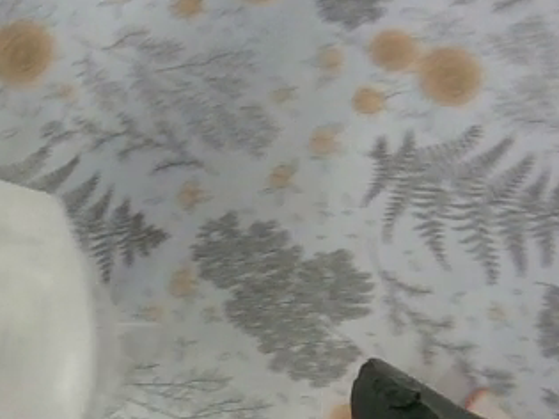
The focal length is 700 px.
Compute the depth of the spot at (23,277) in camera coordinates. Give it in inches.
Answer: I'd say 9.0 inches.
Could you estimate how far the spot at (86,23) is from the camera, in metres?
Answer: Approximately 0.479 metres.
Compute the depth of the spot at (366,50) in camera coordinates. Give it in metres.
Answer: The depth is 0.495 metres.
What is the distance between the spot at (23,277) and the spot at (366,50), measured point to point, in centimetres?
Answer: Close to 32.9 centimetres.
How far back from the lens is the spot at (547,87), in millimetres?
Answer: Close to 502 millimetres.
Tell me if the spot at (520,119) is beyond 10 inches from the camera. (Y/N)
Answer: Y
